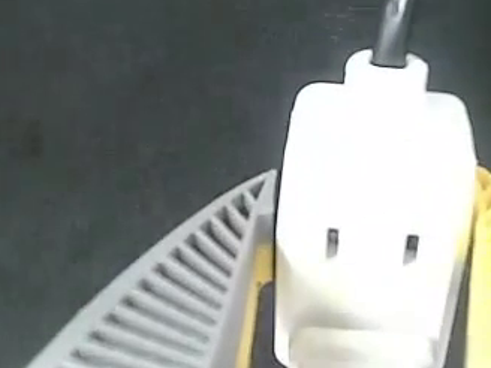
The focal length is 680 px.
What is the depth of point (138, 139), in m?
0.202
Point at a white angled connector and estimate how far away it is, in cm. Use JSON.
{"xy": [376, 196], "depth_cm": 10.6}
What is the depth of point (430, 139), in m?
0.107
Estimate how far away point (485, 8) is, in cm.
19.1
